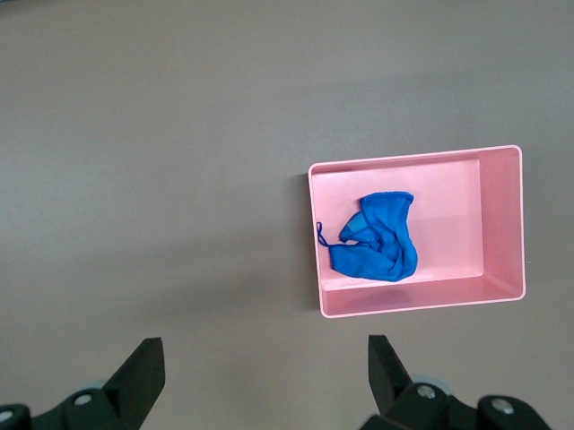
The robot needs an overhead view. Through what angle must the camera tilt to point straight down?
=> 6 deg
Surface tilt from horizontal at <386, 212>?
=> 12 deg
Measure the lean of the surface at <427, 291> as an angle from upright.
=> 5 deg
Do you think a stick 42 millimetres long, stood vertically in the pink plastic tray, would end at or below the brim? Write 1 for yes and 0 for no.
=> 1
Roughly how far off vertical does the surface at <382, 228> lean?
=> 65 deg
